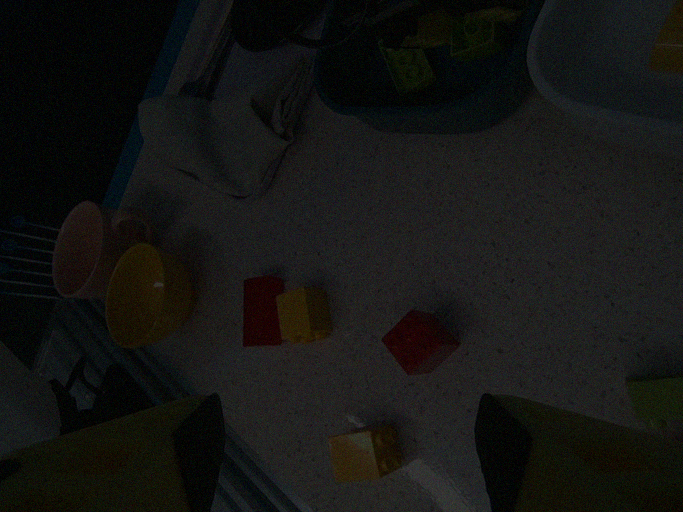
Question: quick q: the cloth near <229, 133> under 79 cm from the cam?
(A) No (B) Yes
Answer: B

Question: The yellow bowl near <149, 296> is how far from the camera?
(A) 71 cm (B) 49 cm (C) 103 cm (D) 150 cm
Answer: B

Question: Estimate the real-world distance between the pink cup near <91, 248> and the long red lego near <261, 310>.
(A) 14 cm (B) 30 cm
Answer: B

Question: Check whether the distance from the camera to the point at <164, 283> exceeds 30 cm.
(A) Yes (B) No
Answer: A

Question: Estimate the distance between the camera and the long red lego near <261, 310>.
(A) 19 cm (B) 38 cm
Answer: B

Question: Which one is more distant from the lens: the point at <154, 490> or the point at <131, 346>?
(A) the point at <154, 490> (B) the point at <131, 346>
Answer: B

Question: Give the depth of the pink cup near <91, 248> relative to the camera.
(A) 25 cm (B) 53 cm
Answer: B

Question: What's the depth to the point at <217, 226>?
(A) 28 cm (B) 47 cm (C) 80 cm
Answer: B

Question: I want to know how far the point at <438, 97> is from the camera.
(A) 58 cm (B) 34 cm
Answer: B

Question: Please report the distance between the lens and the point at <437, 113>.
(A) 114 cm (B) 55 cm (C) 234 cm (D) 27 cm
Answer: D

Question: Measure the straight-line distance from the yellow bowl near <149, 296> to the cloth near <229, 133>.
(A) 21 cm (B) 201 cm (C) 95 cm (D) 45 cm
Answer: A

